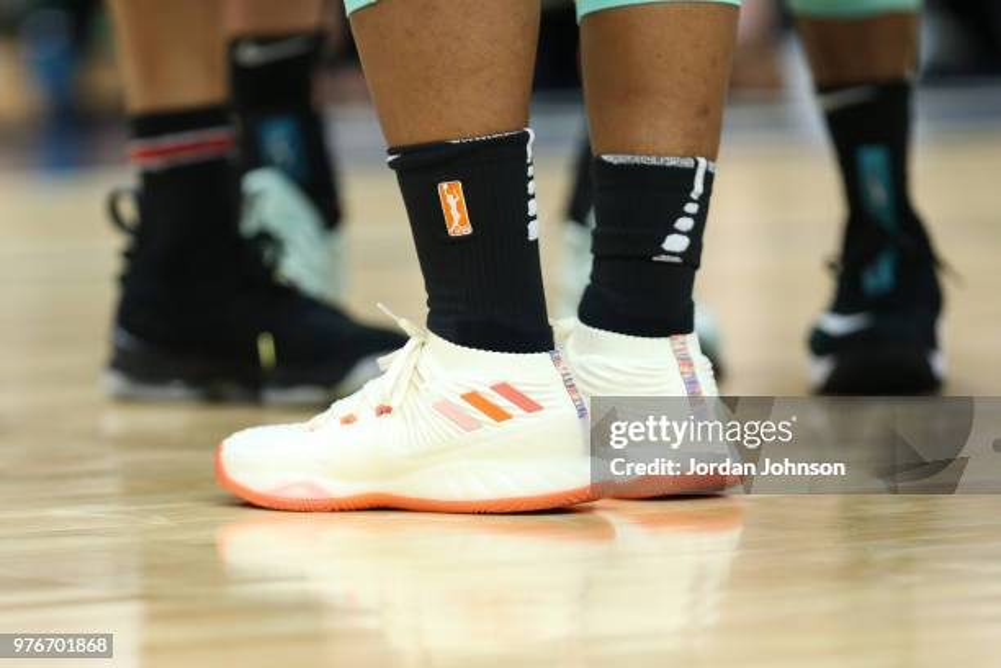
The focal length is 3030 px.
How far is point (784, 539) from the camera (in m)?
2.188
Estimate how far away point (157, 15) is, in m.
2.919
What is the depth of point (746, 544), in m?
2.174
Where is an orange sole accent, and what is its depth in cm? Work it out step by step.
Position in the image: (404, 501)
Edges: (218, 482), (594, 498)
Apparent span = √((594 - 218)² + (498 - 482)²) = 376 px
True span ≈ 28.5 cm
Distance from the camera = focal length × true span / apparent span = 3030 × 28.5 / 376 = 229.7 cm
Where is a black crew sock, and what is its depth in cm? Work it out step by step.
Position in the image: (875, 190)
Edges: (869, 82), (882, 298)
Apparent span = √((882 - 869)² + (298 - 82)²) = 216 px
True span ≈ 20.8 cm
Distance from the camera = focal length × true span / apparent span = 3030 × 20.8 / 216 = 291.8 cm
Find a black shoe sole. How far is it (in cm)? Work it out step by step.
Position in the image: (219, 377)
Edges: (105, 374), (370, 377)
Apparent span = √((370 - 105)² + (377 - 374)²) = 265 px
True span ≈ 26.1 cm
Distance from the camera = focal length × true span / apparent span = 3030 × 26.1 / 265 = 298.4 cm
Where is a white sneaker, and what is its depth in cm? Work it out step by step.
Position in the image: (426, 437)
Edges: (216, 467), (586, 418)
Apparent span = √((586 - 216)² + (467 - 418)²) = 373 px
True span ≈ 28.4 cm
Distance from the camera = focal length × true span / apparent span = 3030 × 28.4 / 373 = 230.7 cm
